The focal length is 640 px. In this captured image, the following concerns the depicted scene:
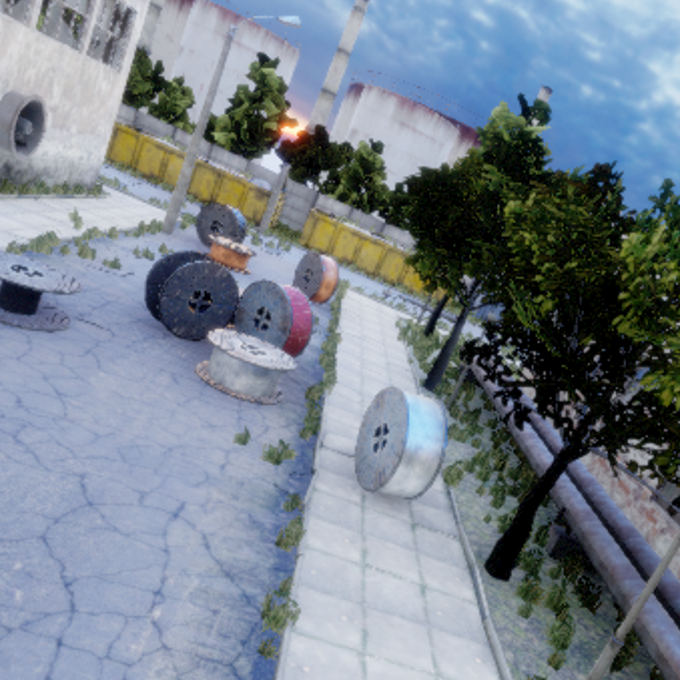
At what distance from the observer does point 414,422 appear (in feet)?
37.9

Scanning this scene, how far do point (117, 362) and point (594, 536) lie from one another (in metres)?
10.1

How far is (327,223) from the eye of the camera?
153 feet

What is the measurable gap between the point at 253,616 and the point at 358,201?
4876 cm

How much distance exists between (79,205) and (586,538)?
79.6ft

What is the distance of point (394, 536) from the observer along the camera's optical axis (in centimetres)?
1095

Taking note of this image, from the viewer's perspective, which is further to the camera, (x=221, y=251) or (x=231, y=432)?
(x=221, y=251)

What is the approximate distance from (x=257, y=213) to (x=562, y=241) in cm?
3939

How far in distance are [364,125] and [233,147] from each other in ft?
103

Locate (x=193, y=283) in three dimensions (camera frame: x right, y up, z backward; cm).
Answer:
(-345, 128, -1645)

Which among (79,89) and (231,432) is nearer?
(231,432)

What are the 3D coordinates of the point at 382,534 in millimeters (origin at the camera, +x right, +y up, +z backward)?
(772, -3406, -10864)

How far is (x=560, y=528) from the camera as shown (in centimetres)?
1284

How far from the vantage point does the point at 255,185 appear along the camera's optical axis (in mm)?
46318

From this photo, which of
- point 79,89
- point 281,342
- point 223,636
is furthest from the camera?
point 79,89

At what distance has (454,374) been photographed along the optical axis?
25.2 meters

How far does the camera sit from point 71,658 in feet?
20.6

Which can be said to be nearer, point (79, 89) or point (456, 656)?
point (456, 656)

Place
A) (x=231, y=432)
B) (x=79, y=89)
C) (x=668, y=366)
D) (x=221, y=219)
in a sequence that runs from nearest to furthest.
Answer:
(x=668, y=366), (x=231, y=432), (x=79, y=89), (x=221, y=219)

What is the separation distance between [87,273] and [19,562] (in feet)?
42.8

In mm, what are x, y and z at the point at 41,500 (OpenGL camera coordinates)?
(-3725, -2081, -8505)

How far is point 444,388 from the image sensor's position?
71.4ft

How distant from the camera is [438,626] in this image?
8818 millimetres
